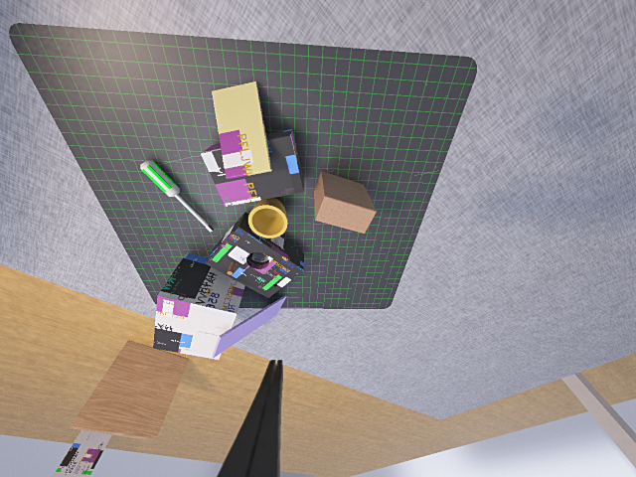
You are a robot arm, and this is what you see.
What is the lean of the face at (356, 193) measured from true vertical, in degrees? 0
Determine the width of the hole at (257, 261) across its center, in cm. 3.4
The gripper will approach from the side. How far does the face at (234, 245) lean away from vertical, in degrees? 90
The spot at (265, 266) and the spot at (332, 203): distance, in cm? 16.1
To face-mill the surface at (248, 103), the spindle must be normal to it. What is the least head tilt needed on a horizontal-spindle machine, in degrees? 54
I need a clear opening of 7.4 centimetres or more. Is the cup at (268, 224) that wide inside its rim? nope
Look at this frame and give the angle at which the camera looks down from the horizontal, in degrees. 54
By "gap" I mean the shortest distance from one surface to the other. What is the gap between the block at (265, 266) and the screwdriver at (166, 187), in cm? 1.8
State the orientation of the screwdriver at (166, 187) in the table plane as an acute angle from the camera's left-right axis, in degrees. 61
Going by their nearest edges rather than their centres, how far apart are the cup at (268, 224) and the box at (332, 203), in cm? 4.1
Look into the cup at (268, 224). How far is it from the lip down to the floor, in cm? 3.6
